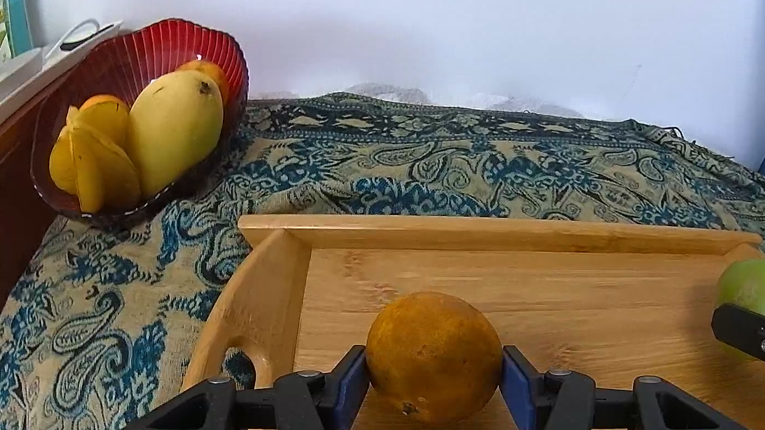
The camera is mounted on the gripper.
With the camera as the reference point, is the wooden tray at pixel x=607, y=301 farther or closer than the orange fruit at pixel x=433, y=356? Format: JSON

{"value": "farther"}

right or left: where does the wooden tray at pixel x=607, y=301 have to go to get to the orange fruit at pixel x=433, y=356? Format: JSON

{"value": "left"}

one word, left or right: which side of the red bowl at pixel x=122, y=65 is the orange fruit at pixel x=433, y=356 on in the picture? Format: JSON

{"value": "right"}

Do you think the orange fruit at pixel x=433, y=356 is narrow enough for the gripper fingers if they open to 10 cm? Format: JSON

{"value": true}

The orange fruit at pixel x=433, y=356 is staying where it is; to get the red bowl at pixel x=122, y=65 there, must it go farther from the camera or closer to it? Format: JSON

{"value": "closer"}

